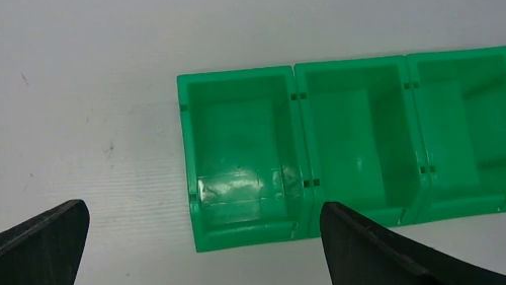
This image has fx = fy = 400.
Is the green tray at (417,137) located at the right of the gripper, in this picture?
yes
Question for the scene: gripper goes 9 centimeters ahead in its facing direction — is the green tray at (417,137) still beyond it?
yes
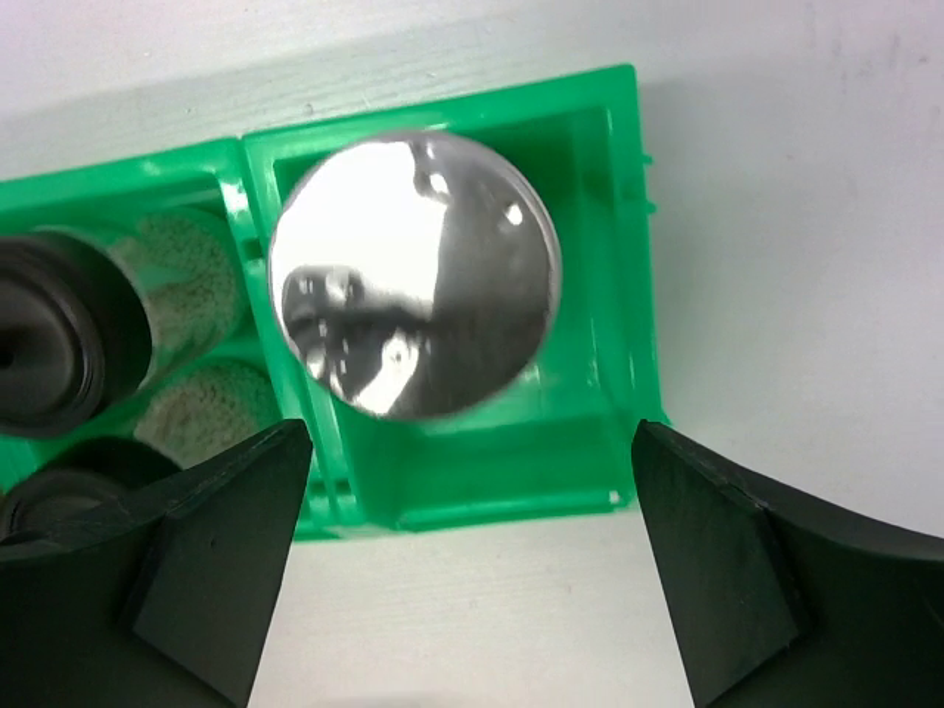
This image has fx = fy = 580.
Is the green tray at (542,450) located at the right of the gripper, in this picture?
yes
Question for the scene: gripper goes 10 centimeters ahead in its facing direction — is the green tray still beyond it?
no
